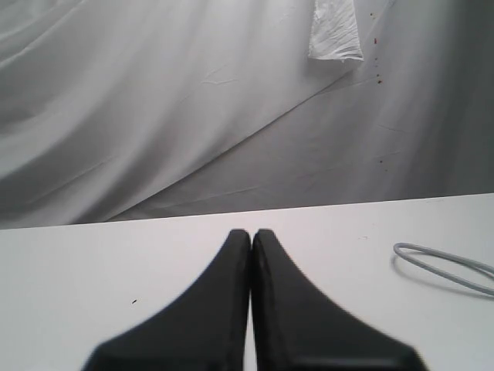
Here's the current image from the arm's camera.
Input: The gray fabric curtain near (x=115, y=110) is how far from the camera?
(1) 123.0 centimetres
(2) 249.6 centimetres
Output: (1)
